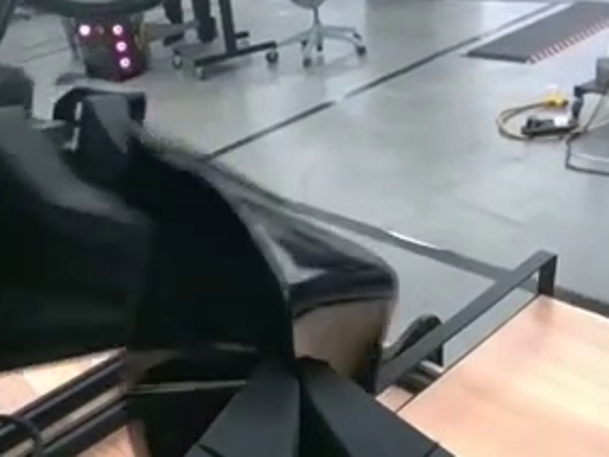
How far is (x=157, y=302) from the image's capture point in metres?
0.138

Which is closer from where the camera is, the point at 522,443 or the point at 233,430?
the point at 233,430

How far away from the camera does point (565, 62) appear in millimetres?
4138

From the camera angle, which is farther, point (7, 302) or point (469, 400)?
point (469, 400)

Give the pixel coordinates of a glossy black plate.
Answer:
[340, 274]

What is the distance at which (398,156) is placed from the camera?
132.20 inches

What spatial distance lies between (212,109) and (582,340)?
12.975 ft

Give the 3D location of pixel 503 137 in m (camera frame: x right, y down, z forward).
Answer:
(0.918, -0.421, 3.430)

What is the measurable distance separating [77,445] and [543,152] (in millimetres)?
2964

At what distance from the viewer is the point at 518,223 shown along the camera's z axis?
2689 mm

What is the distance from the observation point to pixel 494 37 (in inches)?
182.68

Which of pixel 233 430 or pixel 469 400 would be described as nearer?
pixel 233 430

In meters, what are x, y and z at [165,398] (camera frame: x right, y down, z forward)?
(-0.028, 0.033, 0.134)

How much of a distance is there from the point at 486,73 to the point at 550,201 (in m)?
1.553

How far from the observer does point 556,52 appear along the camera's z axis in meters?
4.294

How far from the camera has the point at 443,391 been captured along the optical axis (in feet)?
1.330

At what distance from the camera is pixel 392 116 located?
3.828 metres
